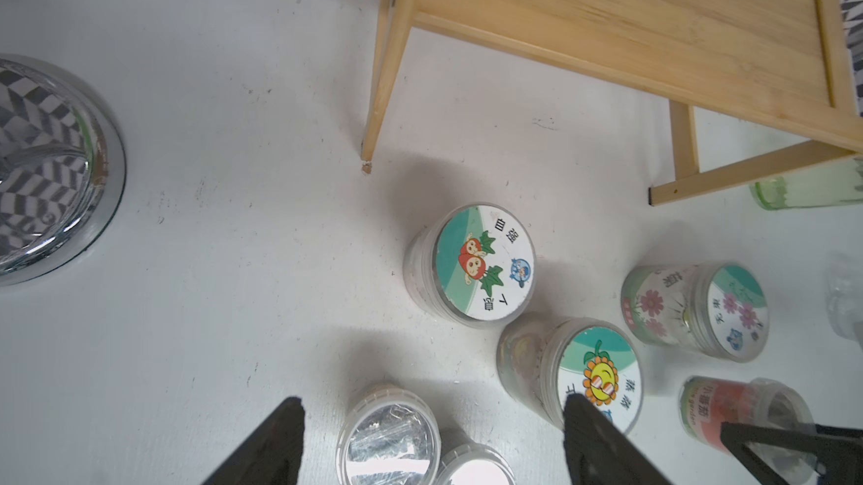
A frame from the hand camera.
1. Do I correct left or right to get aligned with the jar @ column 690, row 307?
right
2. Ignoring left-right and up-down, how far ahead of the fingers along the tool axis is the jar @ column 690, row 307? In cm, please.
16.4
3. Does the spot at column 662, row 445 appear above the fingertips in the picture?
no
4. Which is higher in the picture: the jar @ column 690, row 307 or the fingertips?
the jar @ column 690, row 307
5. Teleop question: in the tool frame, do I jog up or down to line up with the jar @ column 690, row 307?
down
